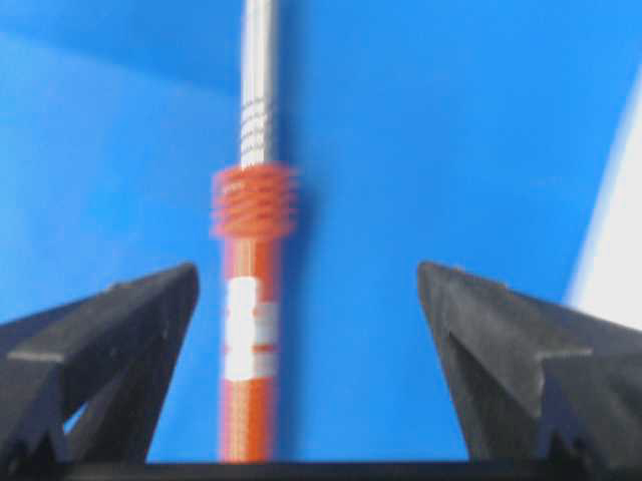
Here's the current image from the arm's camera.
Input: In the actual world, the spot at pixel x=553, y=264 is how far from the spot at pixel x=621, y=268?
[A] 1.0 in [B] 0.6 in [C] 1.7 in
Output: A
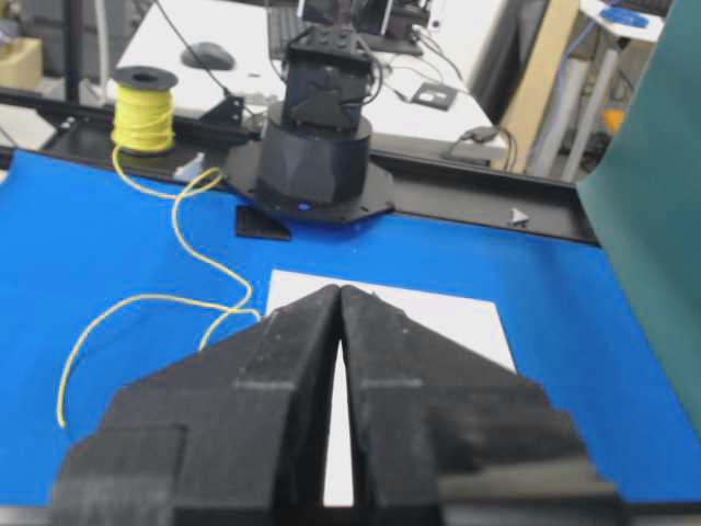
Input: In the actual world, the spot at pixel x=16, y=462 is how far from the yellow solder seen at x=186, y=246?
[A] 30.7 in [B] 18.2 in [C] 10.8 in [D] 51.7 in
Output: C
